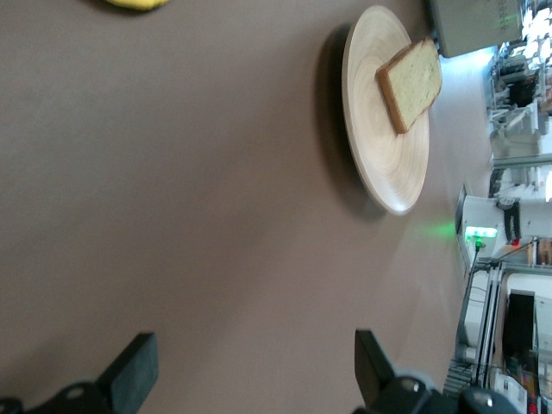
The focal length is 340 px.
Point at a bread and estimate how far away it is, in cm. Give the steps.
Pixel: (409, 79)
Edges: (401, 50), (423, 112)
Size in the image = √((423 - 401)² + (112 - 50)²) = 66 px
True size ≈ 11.5 cm
Depth = focal length · true size / size in the image = 340 · 11.5 / 66 = 59.2 cm
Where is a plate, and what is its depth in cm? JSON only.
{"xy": [390, 159], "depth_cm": 55.4}
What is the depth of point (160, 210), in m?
0.251
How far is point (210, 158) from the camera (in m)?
0.288
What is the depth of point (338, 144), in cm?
45.4
